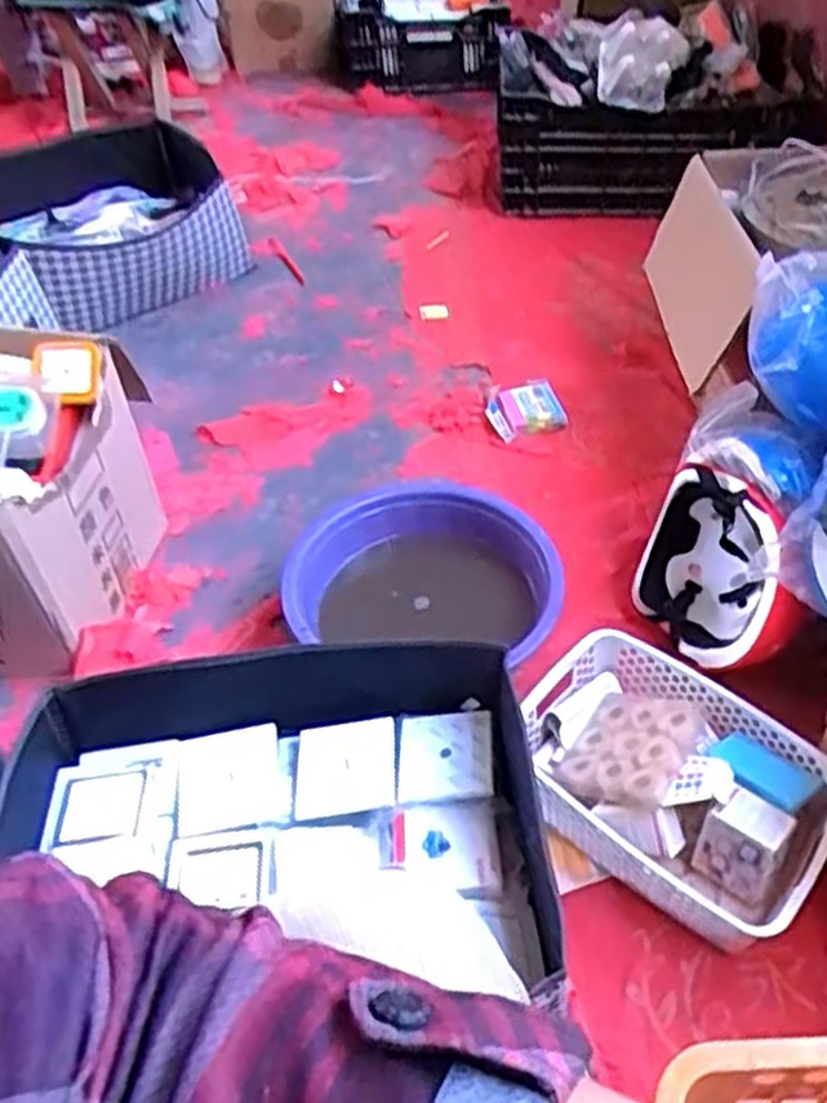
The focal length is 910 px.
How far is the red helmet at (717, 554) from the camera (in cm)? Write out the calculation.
Opposite edges: (711, 465), (711, 671)
Actual size ≈ 23.0 cm
Size in pixels = 671 - 465 = 206 px
Distance = focal length × actual size / size in pixels = 910 × 23.0 / 206 = 101.6 cm
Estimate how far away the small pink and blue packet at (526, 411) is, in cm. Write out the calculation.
Opposite edges: (487, 421), (560, 401)
Actual size ≈ 11.1 cm
Size in pixels = √((560 - 487)² + (421 - 401)²) = 76 px
Distance = focal length × actual size / size in pixels = 910 × 11.1 / 76 = 132.9 cm
